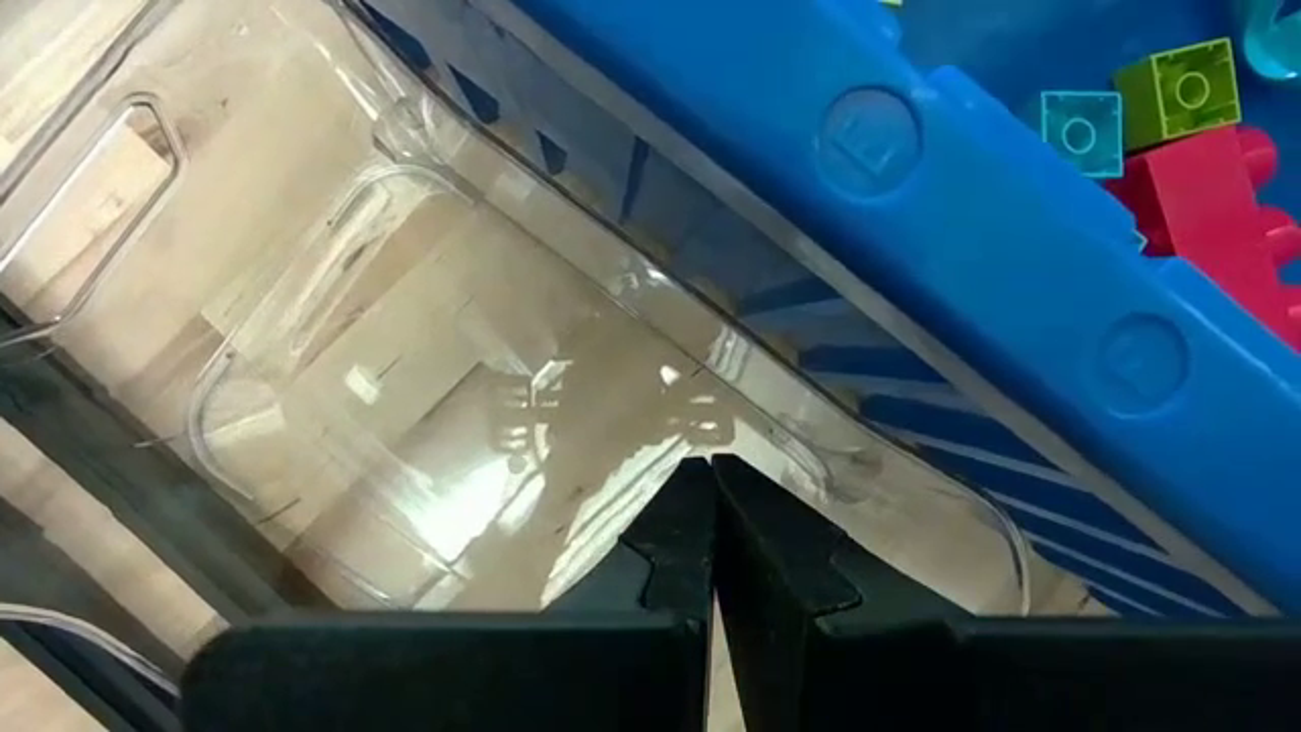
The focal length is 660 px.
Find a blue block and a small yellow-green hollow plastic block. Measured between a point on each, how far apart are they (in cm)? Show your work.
Blue block: at (1082, 114), depth ≈ 24.0 cm
Small yellow-green hollow plastic block: at (1175, 88), depth ≈ 24.2 cm
Difference in the image plane ≈ 3.8 cm
Depth difference = 24.2 − 24.0 = 0.2 cm
Total distance = √(difference in the image plane² + depth difference²) = √(3.8² + 0.2²) = 3.8 cm
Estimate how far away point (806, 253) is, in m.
0.066
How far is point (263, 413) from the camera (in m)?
0.250
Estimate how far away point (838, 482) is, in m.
0.270
